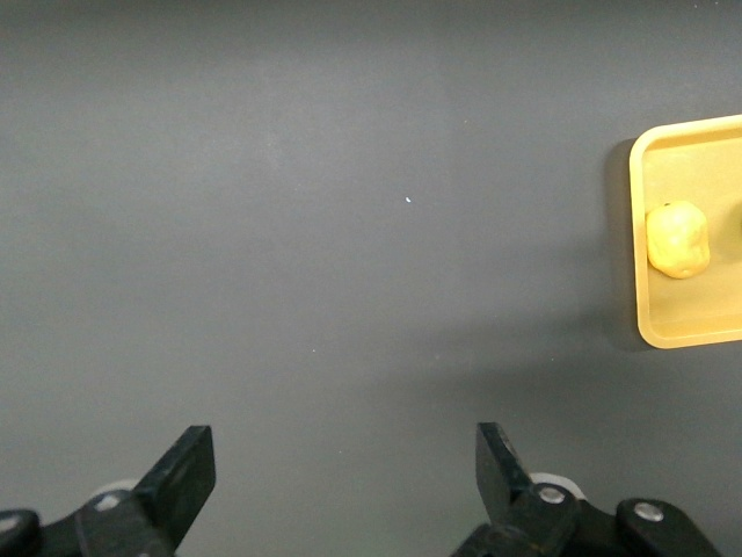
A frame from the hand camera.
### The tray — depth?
21.6 inches

